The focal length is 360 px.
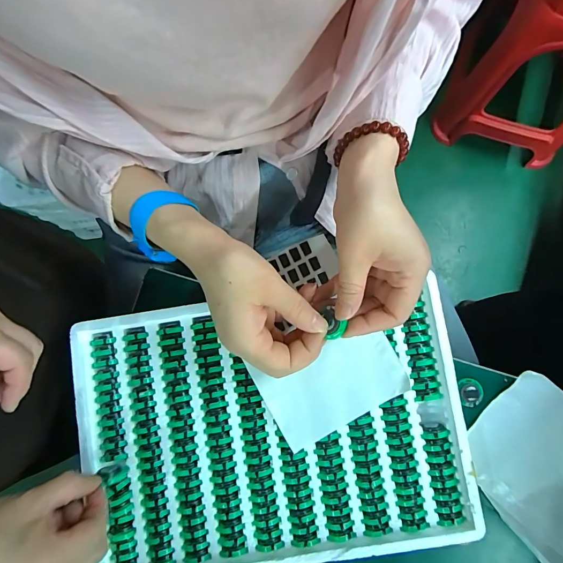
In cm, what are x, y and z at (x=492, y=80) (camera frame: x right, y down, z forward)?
(58.8, -55.7, 100.3)

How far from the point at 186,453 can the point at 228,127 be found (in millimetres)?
294

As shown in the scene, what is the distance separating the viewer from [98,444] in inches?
13.52

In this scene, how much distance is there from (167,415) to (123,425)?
0.143 ft

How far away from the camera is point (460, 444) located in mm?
316

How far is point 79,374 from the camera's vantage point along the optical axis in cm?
34.5

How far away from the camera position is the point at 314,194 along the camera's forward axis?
388 millimetres

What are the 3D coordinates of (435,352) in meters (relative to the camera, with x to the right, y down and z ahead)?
(0.148, 0.069, 0.335)

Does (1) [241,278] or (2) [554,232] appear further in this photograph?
(2) [554,232]

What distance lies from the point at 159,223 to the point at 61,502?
231 mm

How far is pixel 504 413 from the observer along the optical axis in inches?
13.79

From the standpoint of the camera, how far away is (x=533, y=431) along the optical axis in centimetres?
33.9

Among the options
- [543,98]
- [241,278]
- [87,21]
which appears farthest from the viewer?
[543,98]

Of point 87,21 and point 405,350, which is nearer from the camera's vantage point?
point 87,21

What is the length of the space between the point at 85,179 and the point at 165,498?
11.60 inches

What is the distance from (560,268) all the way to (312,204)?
1218mm

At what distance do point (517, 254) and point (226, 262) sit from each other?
1215mm

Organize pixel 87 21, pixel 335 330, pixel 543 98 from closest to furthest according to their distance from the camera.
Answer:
pixel 87 21
pixel 335 330
pixel 543 98

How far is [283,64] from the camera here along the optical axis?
23.9 cm

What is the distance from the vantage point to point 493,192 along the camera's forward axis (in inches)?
48.50

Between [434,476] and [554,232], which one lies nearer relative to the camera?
[434,476]

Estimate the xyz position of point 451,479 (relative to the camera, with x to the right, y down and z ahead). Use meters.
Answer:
(0.160, 0.186, 0.321)

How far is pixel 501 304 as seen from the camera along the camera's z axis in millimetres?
1397
